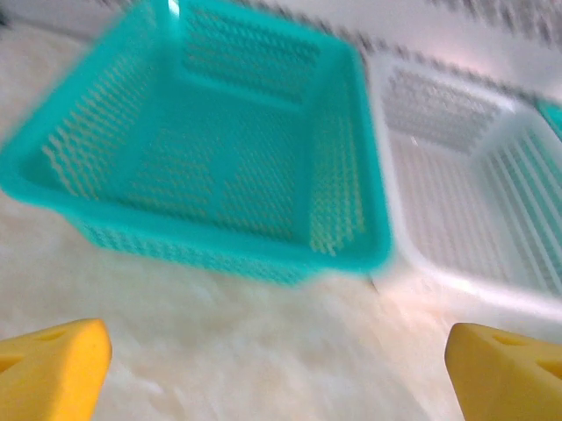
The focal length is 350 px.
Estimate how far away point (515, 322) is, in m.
0.35
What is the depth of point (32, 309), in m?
0.25
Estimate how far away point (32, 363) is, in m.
0.07
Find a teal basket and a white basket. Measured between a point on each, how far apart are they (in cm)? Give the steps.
Teal basket: at (205, 140), depth ≈ 40.7 cm
White basket: at (471, 155), depth ≈ 52.9 cm
Difference across the image ≈ 38.4 cm
Depth difference = 52.9 - 40.7 = 12.2 cm
Total distance = sqrt(difference across the image^2 + depth difference^2) = sqrt(38.4^2 + 12.2^2) = 40.3 cm
